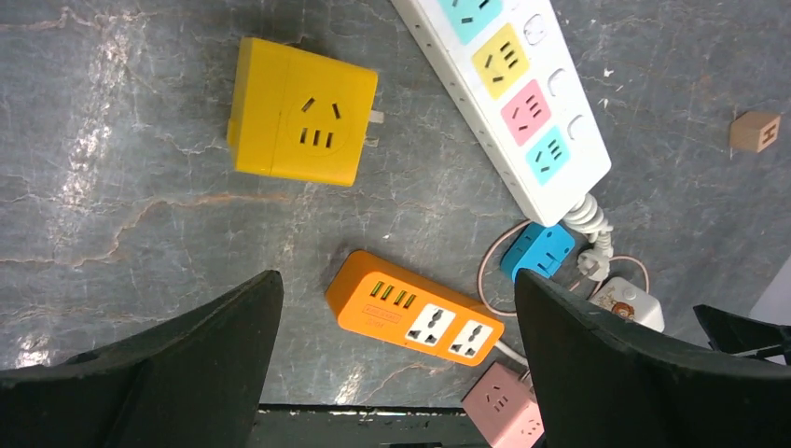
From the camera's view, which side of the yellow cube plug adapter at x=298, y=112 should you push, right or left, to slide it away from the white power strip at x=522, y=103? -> right
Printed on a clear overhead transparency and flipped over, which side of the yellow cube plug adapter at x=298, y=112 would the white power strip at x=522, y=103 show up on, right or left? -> left
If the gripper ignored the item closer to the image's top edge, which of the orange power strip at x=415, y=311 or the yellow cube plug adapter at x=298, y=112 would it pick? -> the orange power strip
